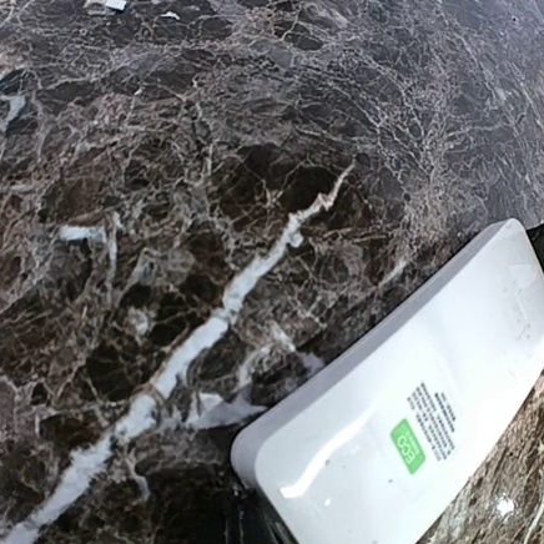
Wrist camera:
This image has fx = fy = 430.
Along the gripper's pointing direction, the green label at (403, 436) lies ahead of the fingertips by 1 cm.
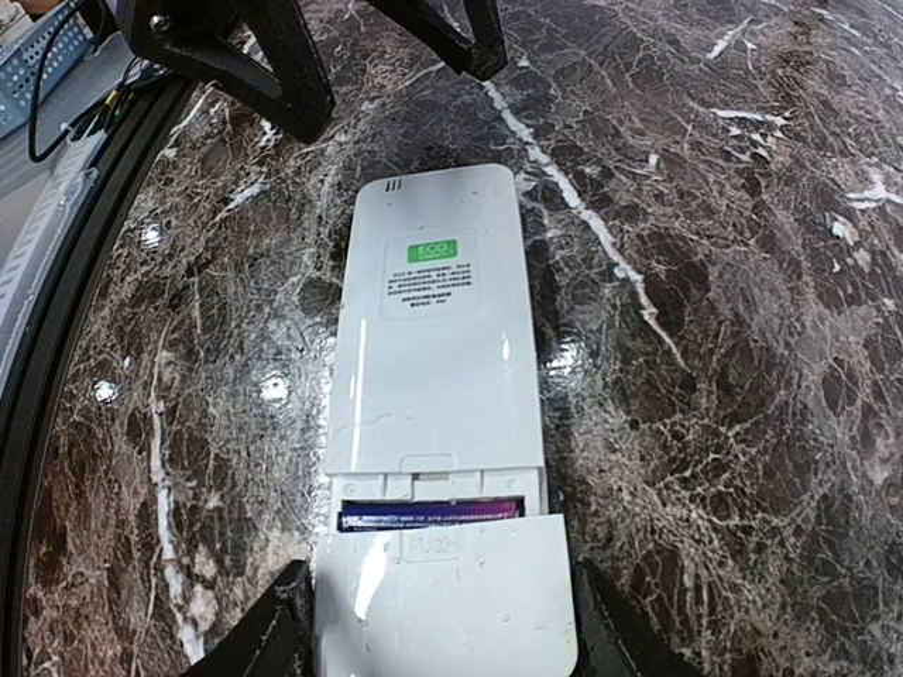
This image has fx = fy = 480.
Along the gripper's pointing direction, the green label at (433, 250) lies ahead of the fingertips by 8 cm.
